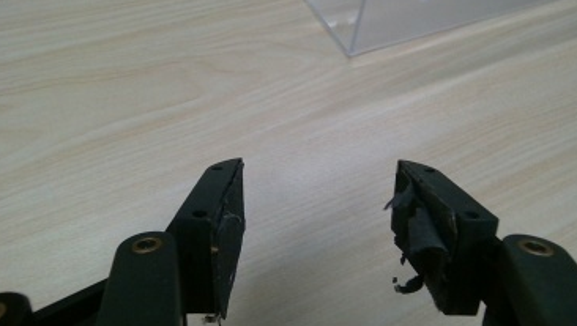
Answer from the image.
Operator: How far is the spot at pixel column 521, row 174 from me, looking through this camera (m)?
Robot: 0.167
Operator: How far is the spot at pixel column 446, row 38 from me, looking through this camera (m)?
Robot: 0.218
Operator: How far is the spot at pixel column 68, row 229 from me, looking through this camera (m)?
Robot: 0.145
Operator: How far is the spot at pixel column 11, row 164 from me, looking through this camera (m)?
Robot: 0.160
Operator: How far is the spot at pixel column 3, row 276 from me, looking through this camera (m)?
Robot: 0.134
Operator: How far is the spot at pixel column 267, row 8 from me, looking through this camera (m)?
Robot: 0.226
